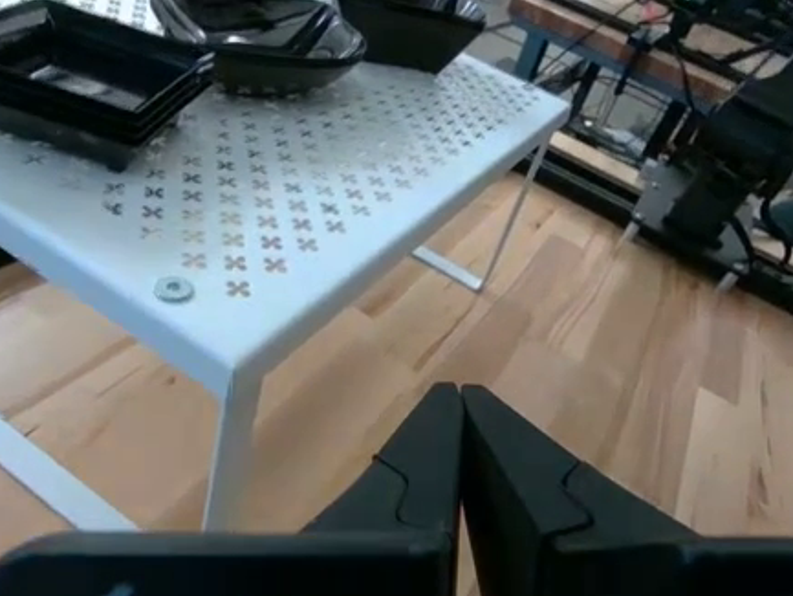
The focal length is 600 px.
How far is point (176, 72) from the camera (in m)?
0.208
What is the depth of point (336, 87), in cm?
28.7
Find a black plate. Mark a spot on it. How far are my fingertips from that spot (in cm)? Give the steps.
Where the fingertips would meet: at (467, 417), depth ≈ 11.0 cm
Black plate: at (284, 44), depth ≈ 25.6 cm
Forward = object depth - fingertip depth = 25.6 - 11.0 = 14.6 cm
Right of the fingertips ≈ -6.5 cm
Down from the fingertips ≈ -13.6 cm
Distance = √(forward² + right² + down²) = √(14.6² + (-6.5)² + (-13.6)²) = 21.0 cm
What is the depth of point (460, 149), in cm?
27.5
